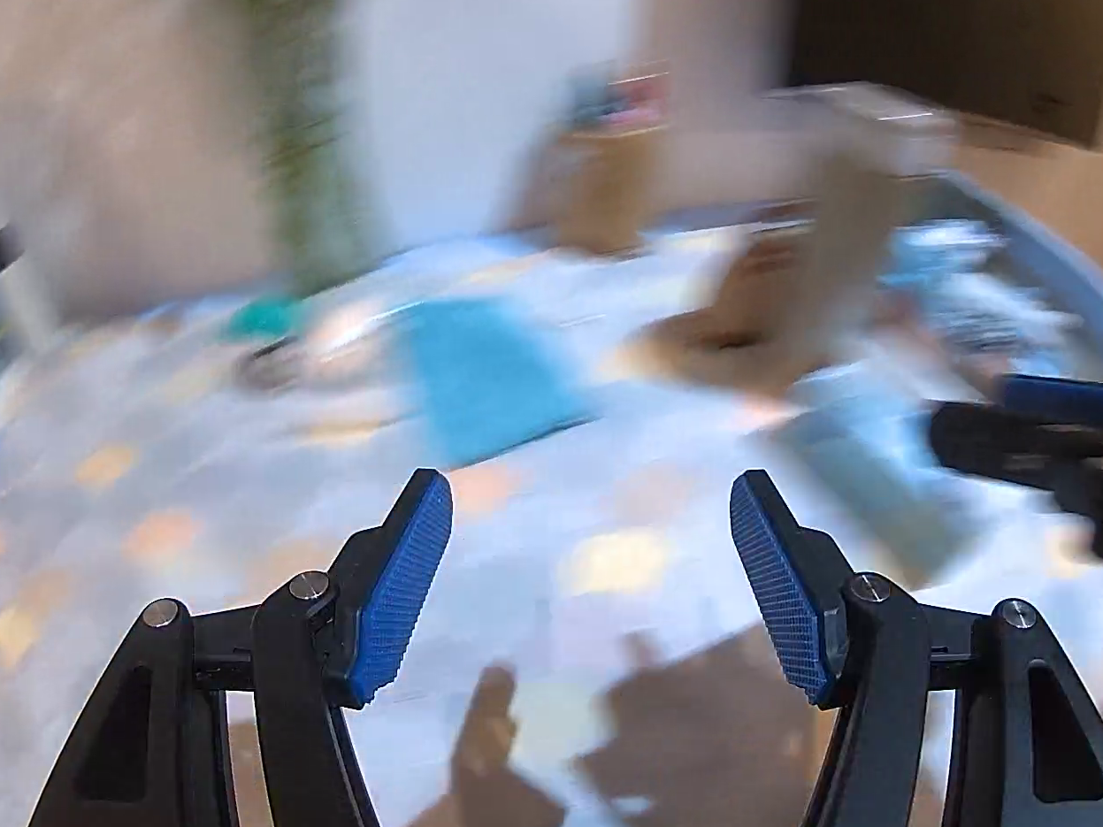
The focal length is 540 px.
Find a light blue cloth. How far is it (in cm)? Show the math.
Pixel: (491, 387)
Endpoints: (419, 393), (545, 348)
Apparent size = sqrt((545 - 419)^2 + (393 - 348)^2) = 134 px
True size: about 8.7 cm
Distance = focal length * true size / apparent size = 540 * 8.7 / 134 = 35.1 cm
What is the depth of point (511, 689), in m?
0.20
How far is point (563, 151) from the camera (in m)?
0.43
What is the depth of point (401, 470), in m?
0.29
